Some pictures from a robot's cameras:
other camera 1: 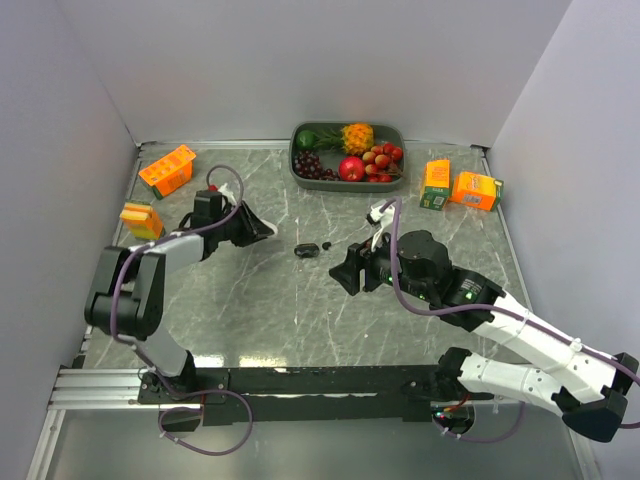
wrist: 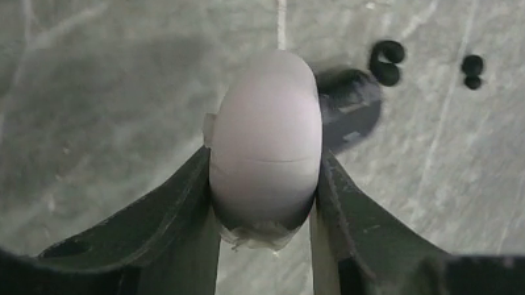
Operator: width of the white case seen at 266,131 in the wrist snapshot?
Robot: Approximately 2.4cm.
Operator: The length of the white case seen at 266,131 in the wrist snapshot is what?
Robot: Around 4.5cm long.
